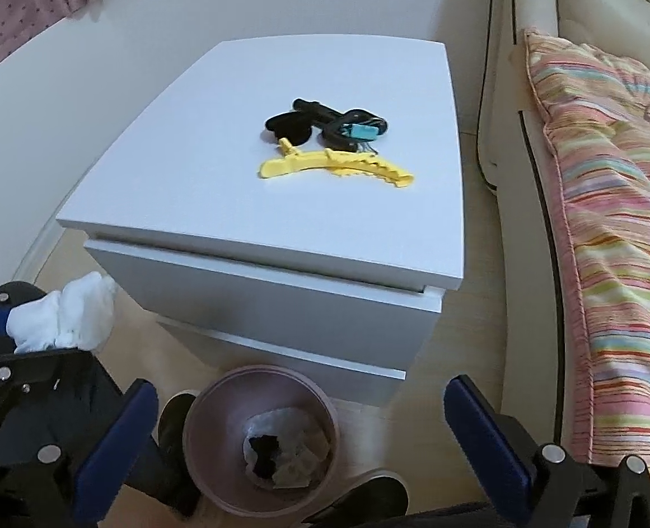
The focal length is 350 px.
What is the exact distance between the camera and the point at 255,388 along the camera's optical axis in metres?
0.490

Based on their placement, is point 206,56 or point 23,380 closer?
point 23,380

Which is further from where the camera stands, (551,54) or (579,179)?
(551,54)

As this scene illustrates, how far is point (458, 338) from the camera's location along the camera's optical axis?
2.133 feet

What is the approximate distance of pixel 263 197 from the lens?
23.5 centimetres

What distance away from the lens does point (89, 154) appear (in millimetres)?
1021

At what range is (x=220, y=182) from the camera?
0.250m

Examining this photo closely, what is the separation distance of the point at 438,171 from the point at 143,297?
1.157 feet

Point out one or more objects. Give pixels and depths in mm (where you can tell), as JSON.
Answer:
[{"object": "yellow hair clip", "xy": [338, 165], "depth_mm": 238}, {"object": "white nightstand", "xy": [299, 235], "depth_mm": 214}, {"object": "pink round bin", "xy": [260, 370], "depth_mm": 444}, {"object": "striped quilt", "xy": [635, 257]}]

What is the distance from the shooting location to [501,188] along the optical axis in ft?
2.336

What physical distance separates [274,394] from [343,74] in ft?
1.539

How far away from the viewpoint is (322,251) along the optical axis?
0.205 metres

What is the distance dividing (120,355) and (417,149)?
0.779 meters

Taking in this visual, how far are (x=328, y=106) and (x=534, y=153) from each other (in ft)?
1.284

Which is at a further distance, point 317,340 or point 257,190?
point 317,340

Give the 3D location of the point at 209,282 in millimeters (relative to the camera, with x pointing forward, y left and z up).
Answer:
(286, 100, -15)

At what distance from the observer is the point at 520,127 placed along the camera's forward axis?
21.32 inches

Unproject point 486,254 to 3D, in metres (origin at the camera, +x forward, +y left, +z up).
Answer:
(0.756, -0.385, 0.027)
